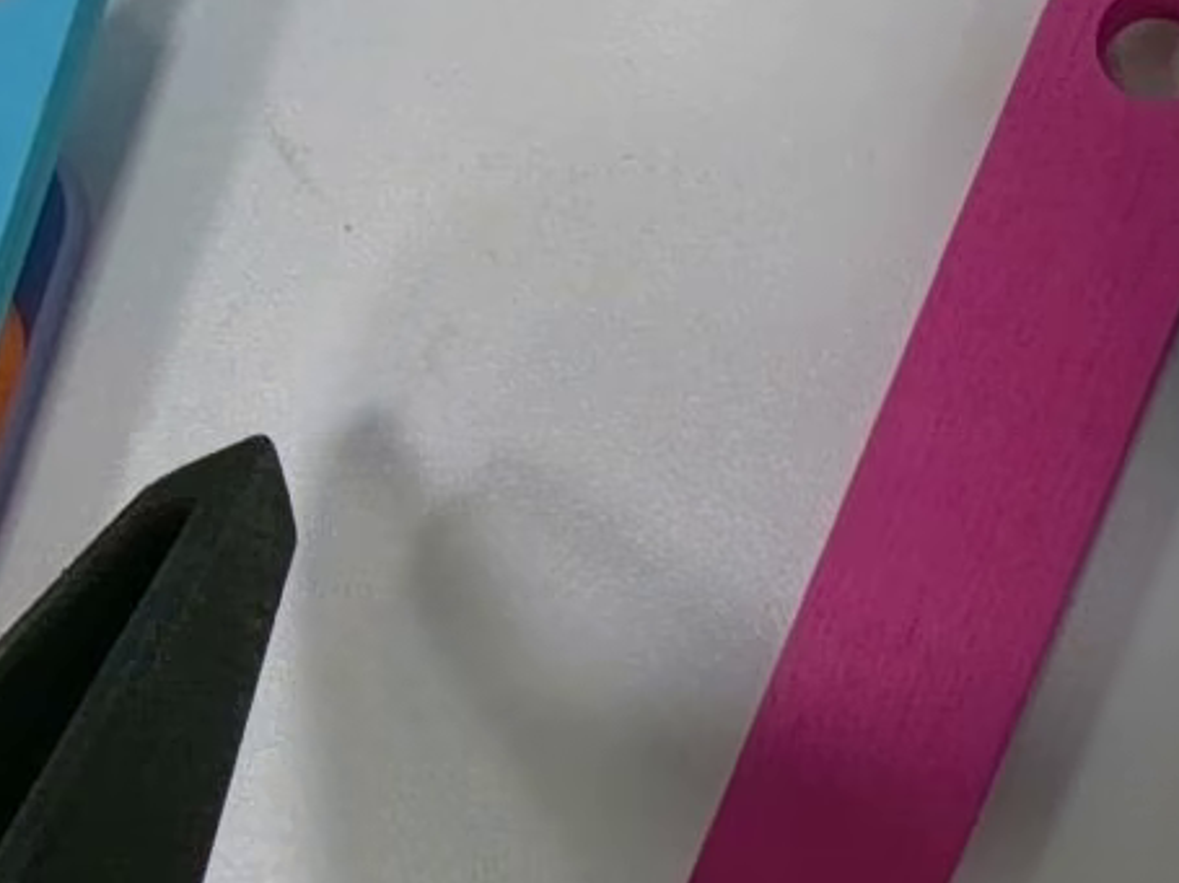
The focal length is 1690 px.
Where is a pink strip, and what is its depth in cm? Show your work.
Pixel: (936, 596)
Edge pixels: (774, 666), (1000, 758)
Size in the image = √((1000 - 774)² + (758 - 666)²) = 244 px
True size ≈ 1.8 cm
Depth = focal length · true size / size in the image = 1690 · 1.8 / 244 = 12.5 cm
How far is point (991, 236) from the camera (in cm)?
12.5
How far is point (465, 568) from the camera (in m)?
0.14
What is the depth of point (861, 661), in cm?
12.4
